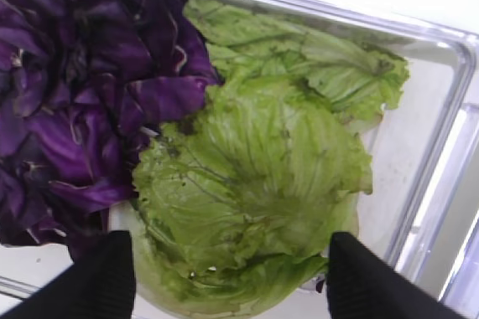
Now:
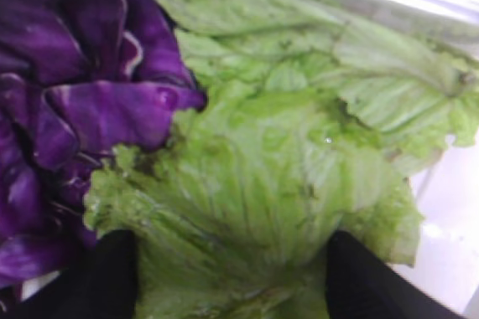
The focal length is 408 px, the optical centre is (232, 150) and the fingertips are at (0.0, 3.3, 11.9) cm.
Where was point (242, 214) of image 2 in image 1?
[246, 149]
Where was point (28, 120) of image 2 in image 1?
[114, 105]
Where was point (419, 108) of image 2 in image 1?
[358, 85]
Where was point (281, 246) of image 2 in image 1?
[273, 175]
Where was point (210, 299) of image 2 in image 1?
[232, 219]
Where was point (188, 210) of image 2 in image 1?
[213, 154]
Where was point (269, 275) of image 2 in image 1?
[268, 199]
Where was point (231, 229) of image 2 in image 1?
[241, 165]
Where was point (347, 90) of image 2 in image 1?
[313, 76]
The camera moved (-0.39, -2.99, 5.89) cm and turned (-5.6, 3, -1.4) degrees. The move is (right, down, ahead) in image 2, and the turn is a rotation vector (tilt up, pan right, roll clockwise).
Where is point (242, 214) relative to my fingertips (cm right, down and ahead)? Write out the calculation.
Same point in image 1: (246, 149)
Lens distortion: small
Without the rotation = (246, 149) rotated by (5.6, -3, 1.4) degrees = (225, 109)
Shift in y = 109 − 214 = -105 px
Pixels from centre = 109 − 150 = -41 px
Depth = (focal length × move down − pixels from centre × move ahead) ÷ shift = (408 × (-2.99) − (-41) × 5.89) ÷ (-105) = (-1219.92 − (-241.49)) ÷ (-105) = -978.43 ÷ (-105) = 9.3 cm
Right of the camera = (x − centre x) × depth ÷ focal length = (242 − 232) × 9.3 ÷ 408 = 0.2 cm
Down from the camera = (y − centre y) × depth ÷ focal length = (214 − 150) × 9.3 ÷ 408 = 1.5 cm
Offset = (right, down, depth) − fingertips = (0.2, 1.5, 9.3) − (0.0, 3.3, 11.9) = (0.2, -1.8, -2.6) cm
Between the fingers? no
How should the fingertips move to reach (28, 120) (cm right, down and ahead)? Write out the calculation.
Same point in image 1: (114, 105)
Lens distortion: small
Without the rotation = (114, 105) rotated by (5.6, -3, 1.4) degrees = (90, 60)
Shift in x = 90 − 28 = 62 px
Pixels from centre = 90 − 232 = -142 px
Depth = (focal length × move right − pixels from centre × move ahead) ÷ shift = (408 × (-0.39) − (-142) × 5.89) ÷ 62 = (-159.12 − (-836.38)) ÷ 62 = 677.26 ÷ 62 = 10.9 cm
Right of the camera = (x − centre x) × depth ÷ focal length = (28 − 232) × 10.9 ÷ 408 = -5.5 cm
Down from the camera = (y − centre y) × depth ÷ focal length = (120 − 150) × 10.9 ÷ 408 = -0.8 cm
Offset = (right, down, depth) − fingertips = (-5.5, -0.8, 10.9) − (0.0, 3.3, 11.9) = (-5.5, -4.1, -1.0) cm
Between the fingers? no
